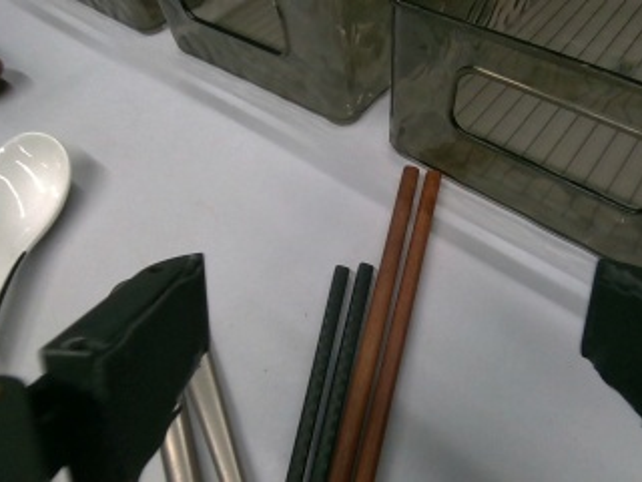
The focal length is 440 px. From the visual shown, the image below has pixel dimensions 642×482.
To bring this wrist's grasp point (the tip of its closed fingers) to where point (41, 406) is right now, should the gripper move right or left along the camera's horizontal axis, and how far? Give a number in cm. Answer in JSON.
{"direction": "left", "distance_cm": 5.3}

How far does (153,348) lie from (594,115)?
0.143 m

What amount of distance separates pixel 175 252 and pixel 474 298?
13.3 cm

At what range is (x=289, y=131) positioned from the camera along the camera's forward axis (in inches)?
9.40

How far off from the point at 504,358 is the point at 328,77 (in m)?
0.152

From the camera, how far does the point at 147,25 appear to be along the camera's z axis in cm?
30.9

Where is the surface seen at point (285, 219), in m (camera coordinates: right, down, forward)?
(-0.016, -0.010, 0.205)

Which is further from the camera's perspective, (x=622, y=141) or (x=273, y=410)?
(x=622, y=141)

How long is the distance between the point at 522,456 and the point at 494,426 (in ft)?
0.039

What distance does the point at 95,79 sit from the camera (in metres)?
0.291

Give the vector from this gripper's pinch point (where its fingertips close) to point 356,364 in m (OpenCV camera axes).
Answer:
(-0.004, 0.036, 0.047)

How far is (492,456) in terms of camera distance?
138 mm

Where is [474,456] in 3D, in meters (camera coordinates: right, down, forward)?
(0.051, 0.071, 0.139)

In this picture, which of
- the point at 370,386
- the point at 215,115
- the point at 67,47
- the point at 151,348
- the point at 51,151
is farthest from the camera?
the point at 67,47

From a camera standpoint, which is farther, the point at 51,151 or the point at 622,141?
the point at 51,151

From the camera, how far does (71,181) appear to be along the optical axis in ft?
0.785

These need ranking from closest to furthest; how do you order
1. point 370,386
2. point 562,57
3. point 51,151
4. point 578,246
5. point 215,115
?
point 562,57 < point 370,386 < point 578,246 < point 51,151 < point 215,115

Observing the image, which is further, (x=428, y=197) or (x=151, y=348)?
(x=428, y=197)

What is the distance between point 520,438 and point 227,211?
155 millimetres

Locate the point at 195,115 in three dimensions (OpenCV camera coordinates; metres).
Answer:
(-0.072, -0.073, 0.257)

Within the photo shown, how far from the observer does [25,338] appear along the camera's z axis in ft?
0.619

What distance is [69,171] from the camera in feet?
0.722

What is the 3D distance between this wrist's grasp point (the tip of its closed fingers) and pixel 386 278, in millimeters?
65

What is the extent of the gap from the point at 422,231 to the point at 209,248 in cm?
9.6

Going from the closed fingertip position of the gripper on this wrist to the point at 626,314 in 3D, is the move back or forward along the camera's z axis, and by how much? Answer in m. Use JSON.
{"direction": "back", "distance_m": 0.036}

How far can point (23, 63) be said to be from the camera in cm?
31.4

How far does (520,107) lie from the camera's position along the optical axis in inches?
8.82
